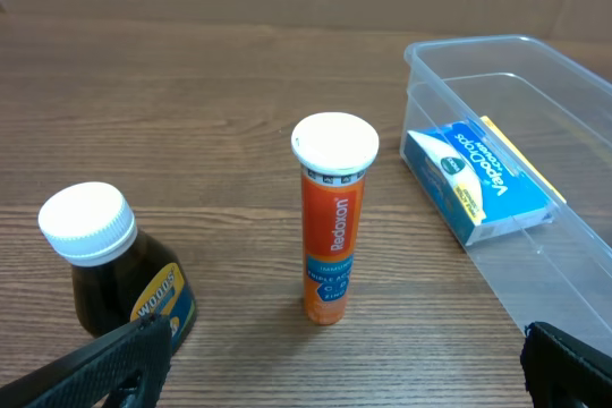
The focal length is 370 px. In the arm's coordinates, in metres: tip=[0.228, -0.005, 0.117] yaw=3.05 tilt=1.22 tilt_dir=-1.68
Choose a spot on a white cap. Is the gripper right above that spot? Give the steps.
White cap: at (101, 261)
Going straight down, the gripper lands: below the image
Gap right in the image ≈ -0.092 m
Gap up in the image ≈ 0.041 m
Image right, in the arm's axes = (cos(yaw), sin(yaw)) = (cos(3.05), sin(3.05)) = (-0.996, 0.091)
Image up, in the arm's axes = (-sin(yaw), cos(yaw)) = (-0.091, -0.996)
Move = gap right × image right + gap up × image up = -0.092 × (-0.996, 0.091) + 0.041 × (-0.091, -0.996) = (0.088, -0.049) m
Target = tip + move = (0.228, -0.005) + (0.088, -0.049) = (0.316, -0.054) m
Distance to move = √(0.088² + (-0.049)²) = 0.101 m
Lined up (within 0.02 m)? 0.101 ≥ 0.02, so no
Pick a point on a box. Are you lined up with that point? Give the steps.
Box: at (479, 180)
Going straight down, the gripper lands: below the image
Gap right in the image ≈ 0.101 m
Gap up in the image ≈ 0.153 m
Image right, in the arm's axes = (cos(yaw), sin(yaw)) = (cos(3.05), sin(3.05)) = (-0.996, 0.091)
Image up, in the arm's axes = (-sin(yaw), cos(yaw)) = (-0.091, -0.996)
Move = gap right × image right + gap up × image up = 0.101 × (-0.996, 0.091) + 0.153 × (-0.091, -0.996) = (-0.115, -0.143) m
Target = tip + move = (0.228, -0.005) + (-0.115, -0.143) = (0.113, -0.148) m
Distance to move = √((-0.115)² + (-0.143)²) = 0.184 m
Lined up (within 0.02 m)? 0.184 ≥ 0.02, so no
